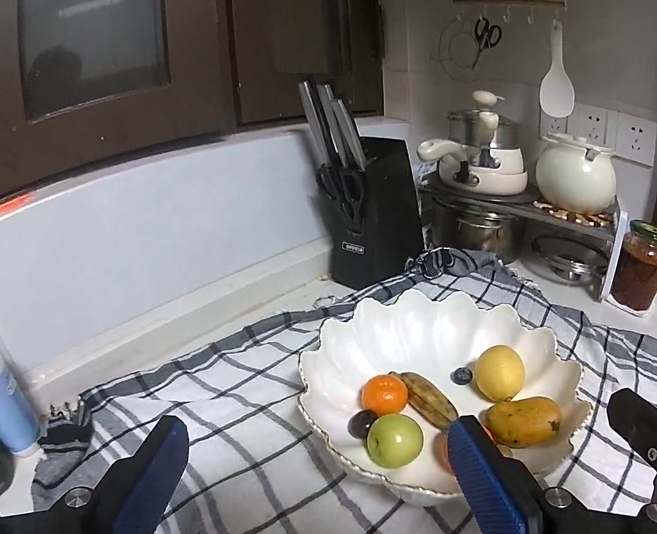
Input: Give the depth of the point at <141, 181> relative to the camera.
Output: about 41.6cm
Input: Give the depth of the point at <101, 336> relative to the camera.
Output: about 42.3cm
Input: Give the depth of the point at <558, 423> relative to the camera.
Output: about 28.3cm
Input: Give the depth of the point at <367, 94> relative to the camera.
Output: about 74.0cm
